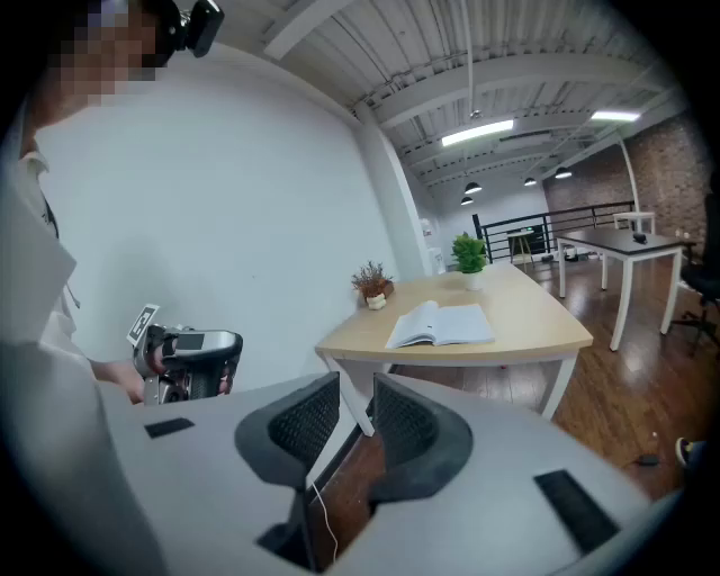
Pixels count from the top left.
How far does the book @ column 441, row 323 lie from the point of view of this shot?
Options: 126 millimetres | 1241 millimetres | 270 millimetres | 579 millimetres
579 millimetres
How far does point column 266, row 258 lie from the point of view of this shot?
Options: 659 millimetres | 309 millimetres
659 millimetres
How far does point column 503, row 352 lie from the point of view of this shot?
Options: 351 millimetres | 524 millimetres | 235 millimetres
351 millimetres
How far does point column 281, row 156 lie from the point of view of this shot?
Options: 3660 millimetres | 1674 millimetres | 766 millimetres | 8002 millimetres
766 millimetres
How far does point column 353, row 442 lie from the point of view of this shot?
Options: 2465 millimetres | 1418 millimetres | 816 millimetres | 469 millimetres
816 millimetres
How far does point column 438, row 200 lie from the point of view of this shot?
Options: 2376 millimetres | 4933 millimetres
4933 millimetres
